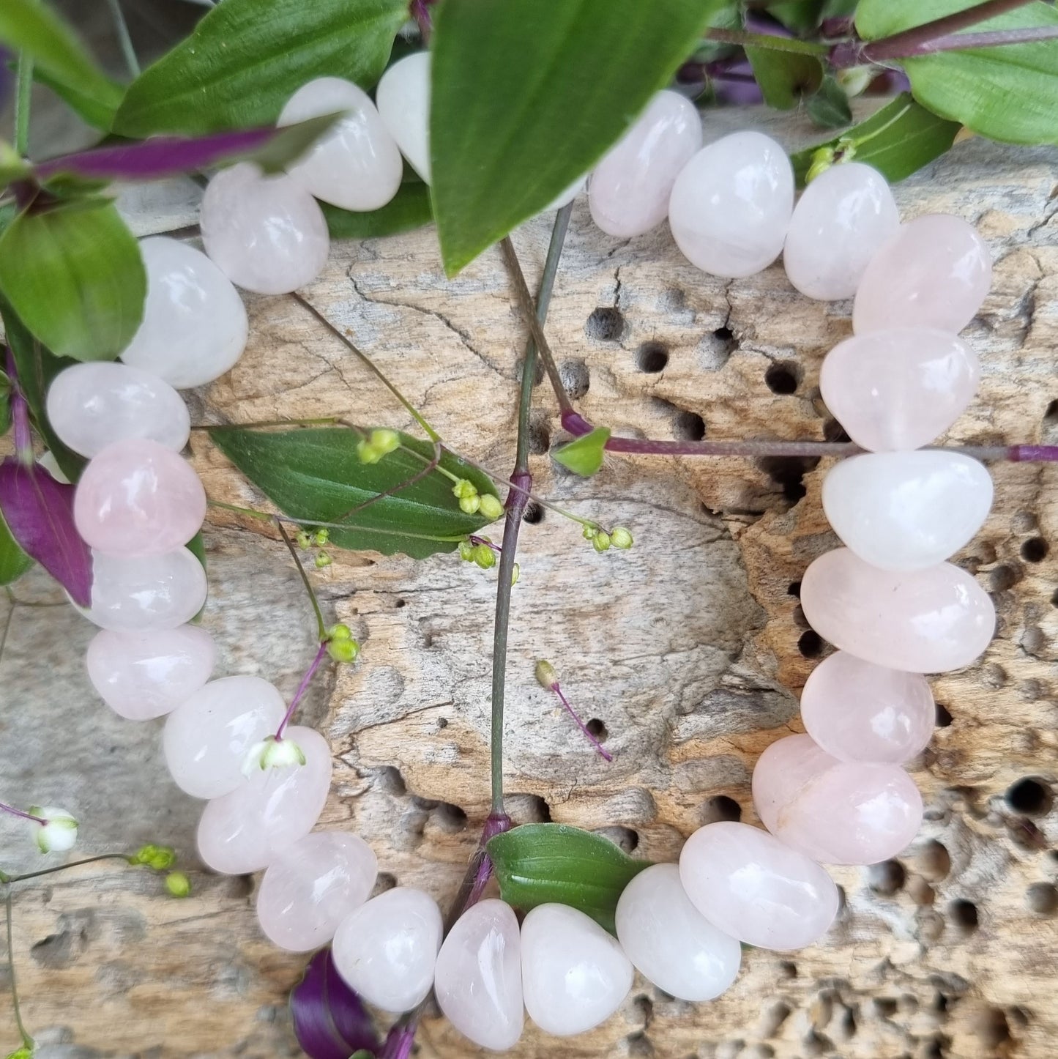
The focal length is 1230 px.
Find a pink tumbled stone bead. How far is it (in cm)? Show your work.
Location: (898, 613)
Edge pixels: (801, 590), (993, 632)
Apparent size = √((993 - 801)² + (632 - 590)²) = 197 px
True size ≈ 1.5 cm
Depth = focal length · true size / apparent size = 1230 · 1.5 / 197 = 9.4 cm
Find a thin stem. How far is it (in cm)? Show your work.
Location: (370, 365)
Edge pixels: (296, 291), (439, 439)
Apparent size = √((439 - 296)² + (439 - 291)²) = 206 px
True size ≈ 1.6 cm
Depth = focal length · true size / apparent size = 1230 · 1.6 / 206 = 9.6 cm
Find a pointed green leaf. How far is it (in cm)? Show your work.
Location: (350, 483)
Edge pixels: (210, 432), (481, 525)
Apparent size = √((481 - 210)² + (525 - 432)²) = 287 px
True size ≈ 2.3 cm
Depth = focal length · true size / apparent size = 1230 · 2.3 / 287 = 9.9 cm
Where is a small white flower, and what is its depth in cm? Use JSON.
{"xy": [272, 755], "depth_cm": 9.3}
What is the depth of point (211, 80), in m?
0.090
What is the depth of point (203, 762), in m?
0.099
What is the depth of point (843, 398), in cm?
9.2
